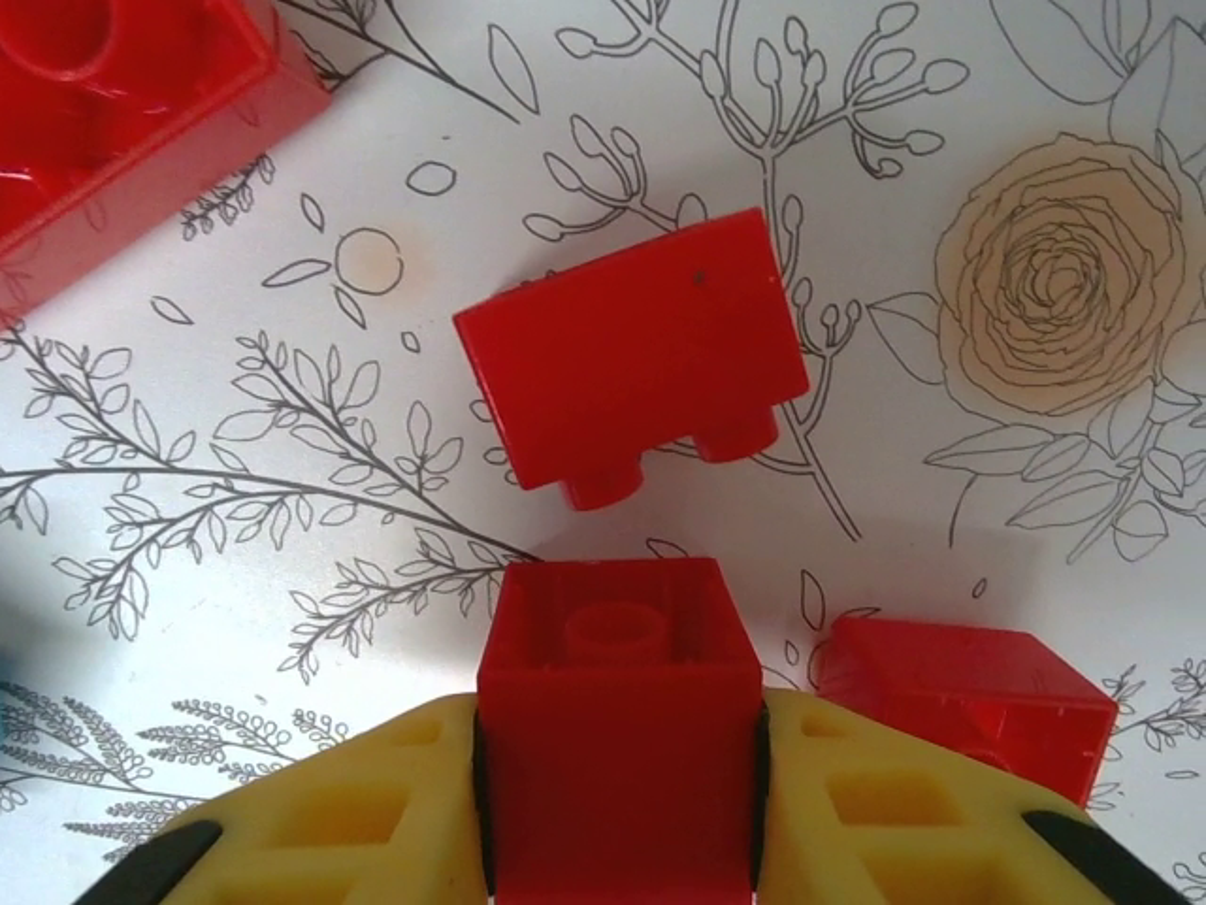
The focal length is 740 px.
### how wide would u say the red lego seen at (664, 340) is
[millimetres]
Roughly 19 millimetres.

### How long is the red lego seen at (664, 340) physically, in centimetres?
3.1 centimetres end to end.

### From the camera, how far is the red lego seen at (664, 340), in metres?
Its depth is about 0.072 metres.

